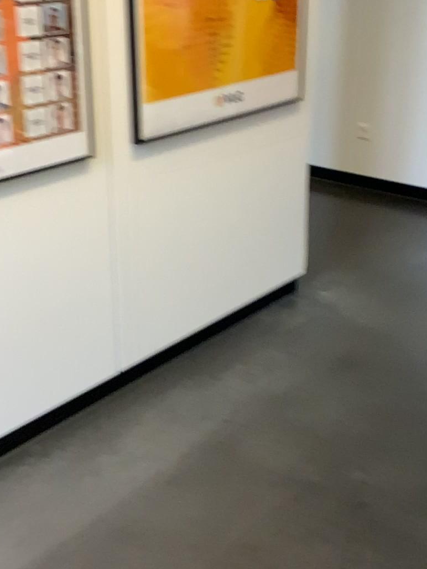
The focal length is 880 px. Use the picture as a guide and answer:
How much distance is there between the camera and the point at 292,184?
3534 millimetres

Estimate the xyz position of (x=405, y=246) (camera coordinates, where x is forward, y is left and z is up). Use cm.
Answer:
(435, -95, 19)

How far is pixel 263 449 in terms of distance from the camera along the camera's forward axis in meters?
2.73

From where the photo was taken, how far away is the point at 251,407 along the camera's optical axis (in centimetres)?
296

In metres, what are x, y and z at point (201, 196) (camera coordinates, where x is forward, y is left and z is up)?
(3.08, 0.04, 0.31)

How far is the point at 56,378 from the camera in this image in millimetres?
2737

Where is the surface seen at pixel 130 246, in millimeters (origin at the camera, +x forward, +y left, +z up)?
(2856, 266, 125)

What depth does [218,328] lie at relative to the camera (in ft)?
11.3

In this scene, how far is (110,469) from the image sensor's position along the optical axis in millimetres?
2624

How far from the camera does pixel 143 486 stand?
2554 mm

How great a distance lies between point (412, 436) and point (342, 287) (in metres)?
1.18

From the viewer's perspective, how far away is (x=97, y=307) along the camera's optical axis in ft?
9.21

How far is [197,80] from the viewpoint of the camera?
9.40 ft
